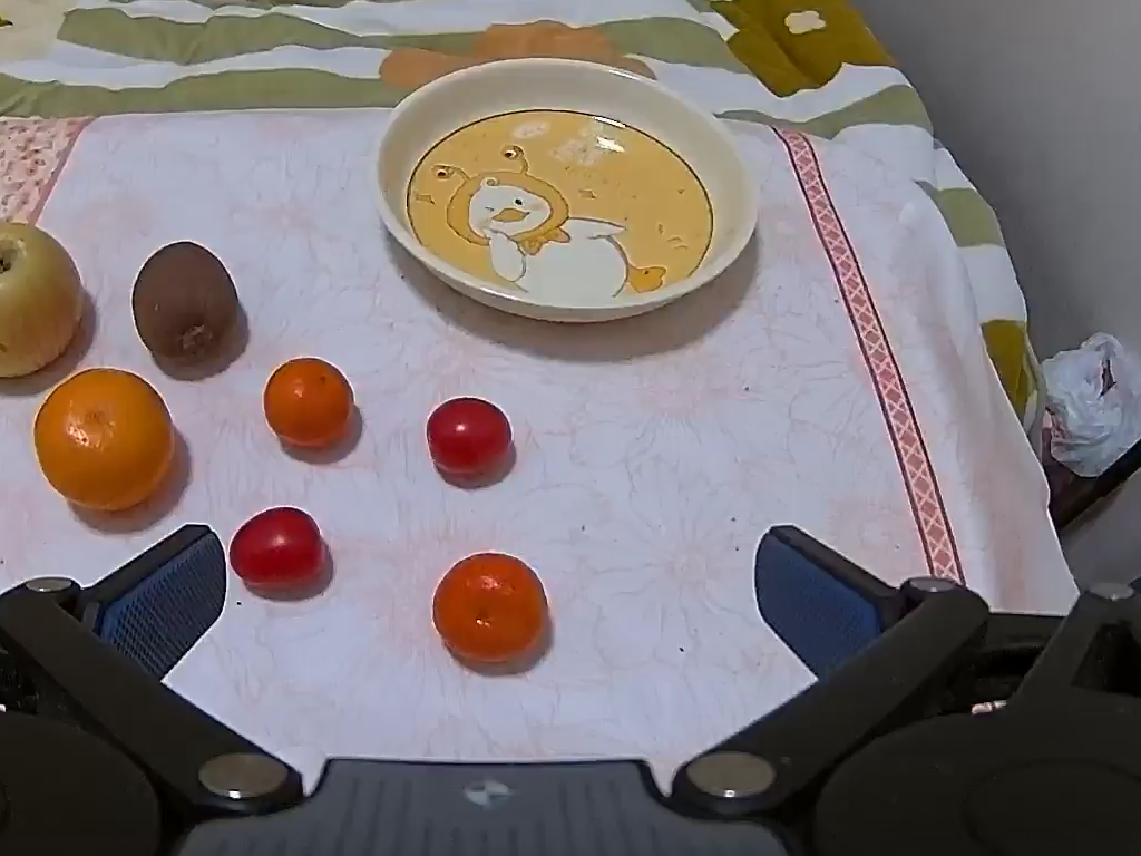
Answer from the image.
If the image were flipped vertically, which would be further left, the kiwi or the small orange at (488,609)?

The kiwi.

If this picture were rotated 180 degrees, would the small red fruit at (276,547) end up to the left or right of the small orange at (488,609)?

Right.

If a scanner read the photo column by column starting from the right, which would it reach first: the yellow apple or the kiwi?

The kiwi.

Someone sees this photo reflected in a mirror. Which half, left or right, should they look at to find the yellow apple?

Right.

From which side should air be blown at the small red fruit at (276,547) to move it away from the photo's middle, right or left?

Right.

